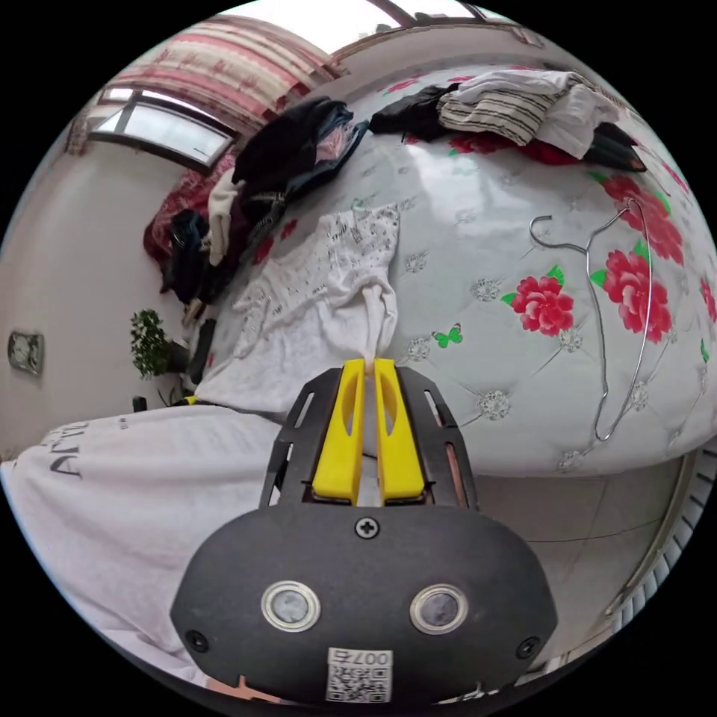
### Compute the depth of the spot at (211,361) in camera coordinates.
1. 47 cm
2. 82 cm
2

### From where the camera stands, is the spot at (218,311) or the spot at (452,307) closer?
1. the spot at (452,307)
2. the spot at (218,311)
1

### Between the spot at (524,261) and the spot at (461,220), which is nearer the lens?
1. the spot at (524,261)
2. the spot at (461,220)
1

### Say the depth of the spot at (526,439).
1. 18 cm
2. 5 cm
3. 7 cm
4. 12 cm
1

